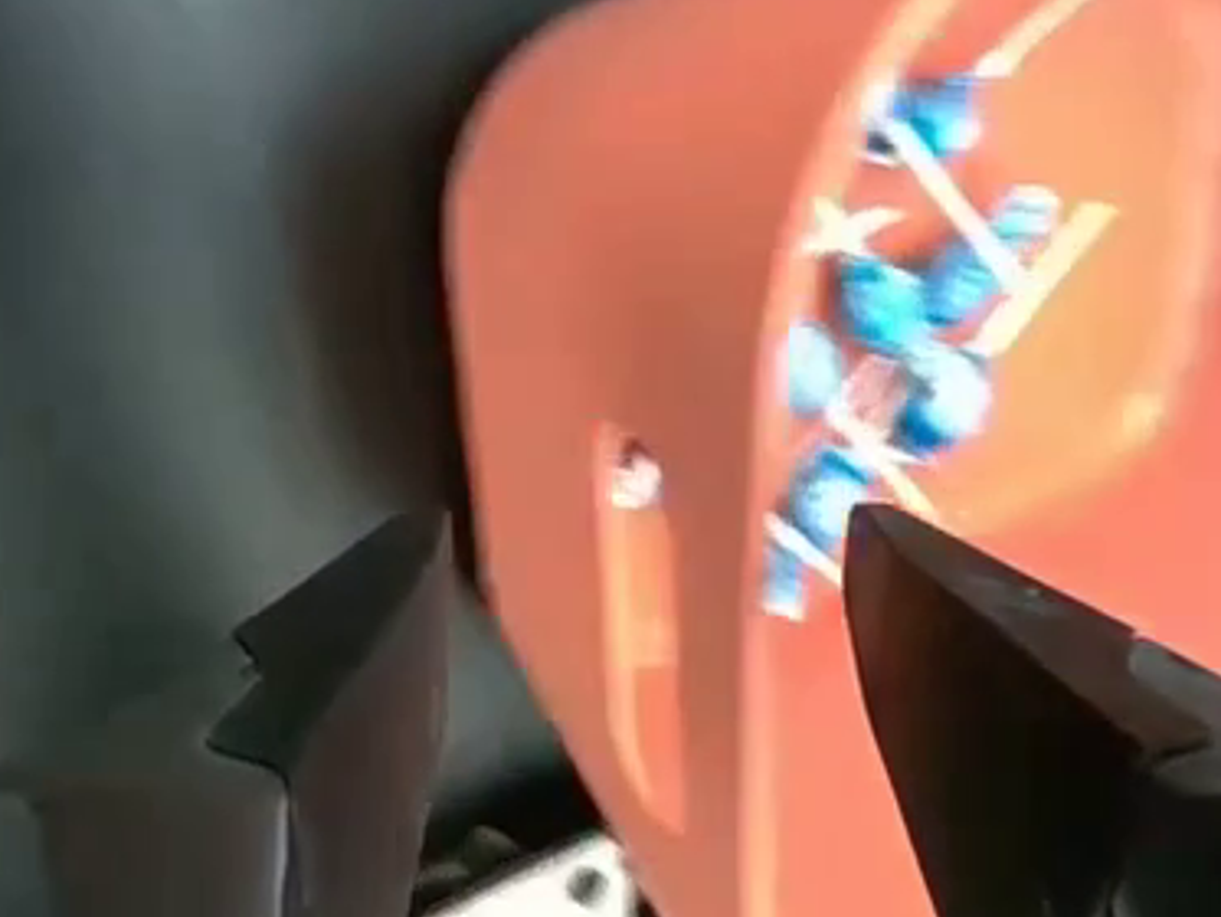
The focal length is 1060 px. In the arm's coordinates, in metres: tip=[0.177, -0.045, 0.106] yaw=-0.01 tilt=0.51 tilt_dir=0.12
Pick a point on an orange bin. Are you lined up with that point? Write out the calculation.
Orange bin: pixel (594, 299)
Going straight down, the gripper lands at: (321, 323)
Gap right in the picture ≈ 0.015 m
Gap up in the picture ≈ 0.018 m
Picture right, in the arm's axes = (cos(yaw), sin(yaw)) = (cos(-0.01), sin(-0.01)) = (1.000, -0.010)
Picture up, in the arm's axes = (-sin(yaw), cos(yaw)) = (0.010, 1.000)
Move = gap right * picture right + gap up * picture up = 0.015 * (1.000, -0.010) + 0.018 * (0.010, 1.000) = (0.015, 0.018) m
Goal = tip + move = (0.177, -0.045) + (0.015, 0.018) = (0.192, -0.027) m
Length of the move = sqrt(0.015^2 + 0.018^2) = 0.023 m
Lined up (within 0.02 m)? 0.023 >= 0.02, so no
